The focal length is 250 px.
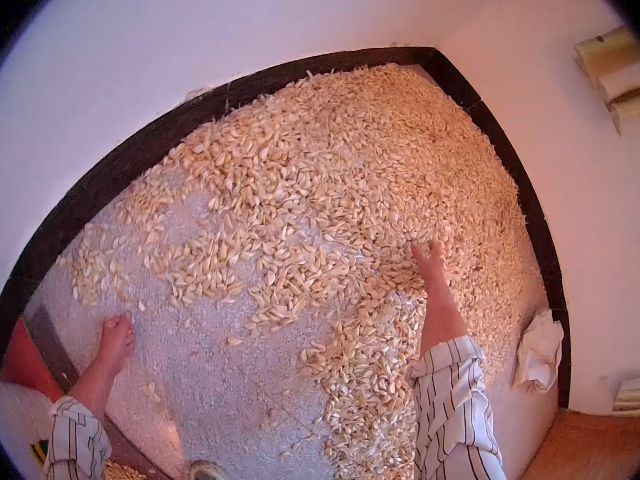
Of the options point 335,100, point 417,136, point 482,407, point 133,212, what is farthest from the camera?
point 417,136

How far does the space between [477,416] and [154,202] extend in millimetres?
606

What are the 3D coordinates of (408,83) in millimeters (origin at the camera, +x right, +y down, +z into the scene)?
(308, -563, 703)

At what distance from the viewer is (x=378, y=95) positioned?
625 mm

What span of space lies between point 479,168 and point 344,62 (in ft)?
1.84

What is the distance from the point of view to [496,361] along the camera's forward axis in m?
0.64

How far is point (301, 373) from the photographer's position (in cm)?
44.4

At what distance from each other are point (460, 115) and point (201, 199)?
0.94 m

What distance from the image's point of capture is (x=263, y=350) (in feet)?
1.42

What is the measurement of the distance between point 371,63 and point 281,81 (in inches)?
13.53

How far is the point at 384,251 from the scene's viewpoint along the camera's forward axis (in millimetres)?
544

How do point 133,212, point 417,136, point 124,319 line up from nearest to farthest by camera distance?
point 124,319, point 133,212, point 417,136

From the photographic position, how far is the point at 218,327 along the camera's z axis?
415mm

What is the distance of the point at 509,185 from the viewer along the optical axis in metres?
0.80

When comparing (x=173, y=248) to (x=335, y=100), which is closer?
(x=173, y=248)

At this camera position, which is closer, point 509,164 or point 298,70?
point 298,70

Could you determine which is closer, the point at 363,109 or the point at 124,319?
the point at 124,319

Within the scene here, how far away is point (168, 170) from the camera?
42.2 centimetres

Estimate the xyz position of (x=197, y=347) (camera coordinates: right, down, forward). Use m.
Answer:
(-0.234, 0.198, 0.389)

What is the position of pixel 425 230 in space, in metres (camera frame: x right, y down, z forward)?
(0.259, -0.027, 0.568)

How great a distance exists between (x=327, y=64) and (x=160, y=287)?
2.097 ft

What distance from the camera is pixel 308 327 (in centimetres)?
46.9

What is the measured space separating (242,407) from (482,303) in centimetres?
72.5
